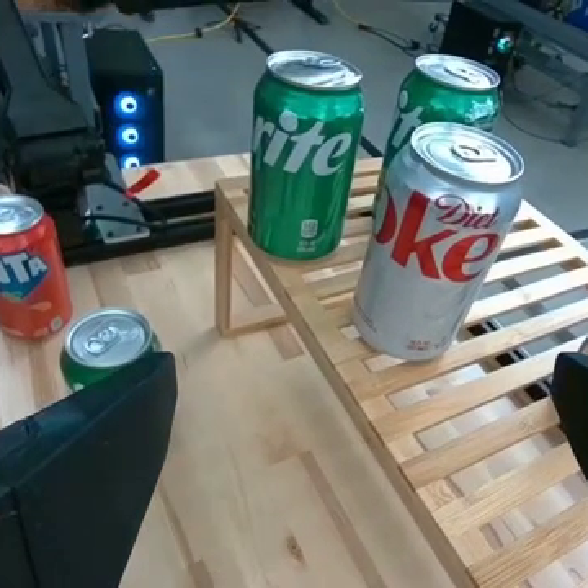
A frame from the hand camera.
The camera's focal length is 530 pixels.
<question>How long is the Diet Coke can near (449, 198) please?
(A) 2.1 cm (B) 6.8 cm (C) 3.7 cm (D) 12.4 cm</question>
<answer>D</answer>
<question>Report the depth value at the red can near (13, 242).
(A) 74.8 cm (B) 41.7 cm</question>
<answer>B</answer>
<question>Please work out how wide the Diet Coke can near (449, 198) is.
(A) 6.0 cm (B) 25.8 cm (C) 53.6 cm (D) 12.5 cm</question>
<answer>A</answer>
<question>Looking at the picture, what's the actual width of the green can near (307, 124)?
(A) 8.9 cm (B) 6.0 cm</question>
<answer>B</answer>
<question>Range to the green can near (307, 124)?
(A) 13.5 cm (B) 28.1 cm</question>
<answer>B</answer>
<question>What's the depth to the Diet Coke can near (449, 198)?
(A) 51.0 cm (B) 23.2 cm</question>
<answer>B</answer>
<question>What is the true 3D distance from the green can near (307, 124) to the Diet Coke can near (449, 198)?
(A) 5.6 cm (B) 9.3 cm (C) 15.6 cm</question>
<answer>B</answer>
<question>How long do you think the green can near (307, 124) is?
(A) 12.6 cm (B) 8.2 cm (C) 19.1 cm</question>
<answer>A</answer>
